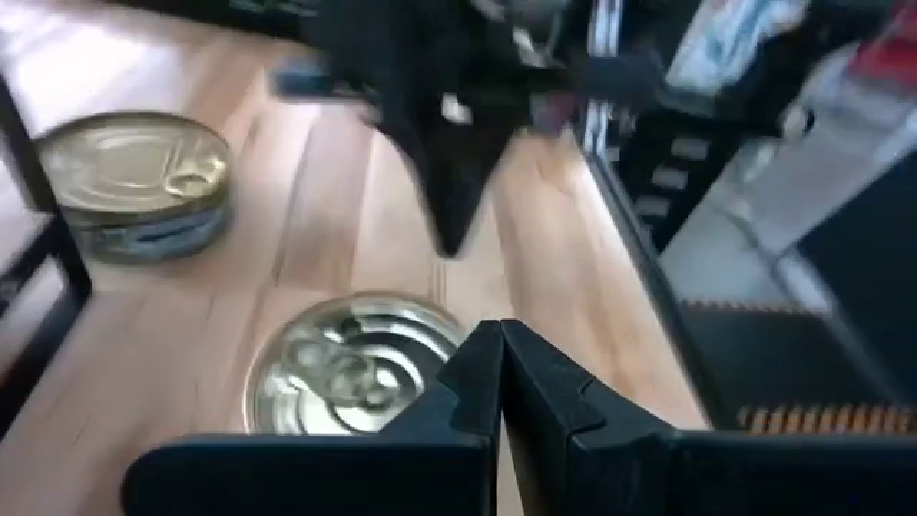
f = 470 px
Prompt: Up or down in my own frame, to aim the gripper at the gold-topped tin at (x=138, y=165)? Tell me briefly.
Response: The gripper should go up.

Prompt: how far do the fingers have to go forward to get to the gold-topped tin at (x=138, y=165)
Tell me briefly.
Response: It's 0.126 meters.

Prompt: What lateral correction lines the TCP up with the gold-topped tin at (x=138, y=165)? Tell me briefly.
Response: That's 0.166 meters left.

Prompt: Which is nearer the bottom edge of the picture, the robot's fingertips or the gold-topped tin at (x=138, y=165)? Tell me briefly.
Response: The robot's fingertips are nearer the bottom of the picture than the gold-topped tin at (x=138, y=165).

